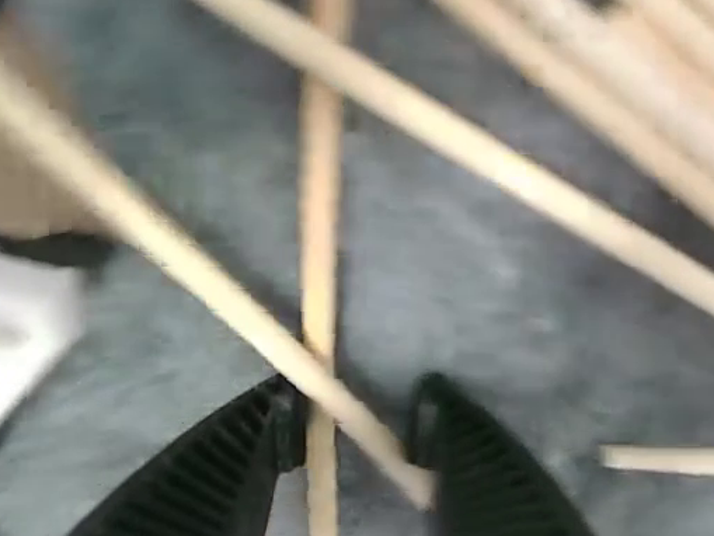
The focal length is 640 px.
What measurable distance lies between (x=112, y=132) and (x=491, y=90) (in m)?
0.06

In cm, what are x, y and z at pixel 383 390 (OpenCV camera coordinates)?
(0.5, 2.5, 12.8)

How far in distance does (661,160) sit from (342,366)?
6.7 centimetres

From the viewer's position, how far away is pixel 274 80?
107 mm

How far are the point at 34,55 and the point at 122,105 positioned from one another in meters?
0.02

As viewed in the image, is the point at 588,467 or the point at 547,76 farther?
the point at 588,467

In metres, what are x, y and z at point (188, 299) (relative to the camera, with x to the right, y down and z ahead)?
(-0.032, 0.006, 0.121)

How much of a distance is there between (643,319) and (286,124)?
76mm

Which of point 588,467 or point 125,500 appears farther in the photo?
point 588,467

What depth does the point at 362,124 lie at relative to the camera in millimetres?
109

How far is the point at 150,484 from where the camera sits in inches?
3.64

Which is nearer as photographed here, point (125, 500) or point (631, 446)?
point (125, 500)

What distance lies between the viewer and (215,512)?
0.296ft

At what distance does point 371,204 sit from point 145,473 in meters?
0.06

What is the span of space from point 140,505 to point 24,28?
0.08 m

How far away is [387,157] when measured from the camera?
0.365 feet

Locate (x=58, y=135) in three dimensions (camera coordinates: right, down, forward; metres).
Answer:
(-0.048, -0.021, 0.102)

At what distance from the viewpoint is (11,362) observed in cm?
10.8

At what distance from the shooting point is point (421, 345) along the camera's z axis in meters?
0.12

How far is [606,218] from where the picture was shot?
4.40 inches

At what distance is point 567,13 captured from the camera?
10.0 centimetres
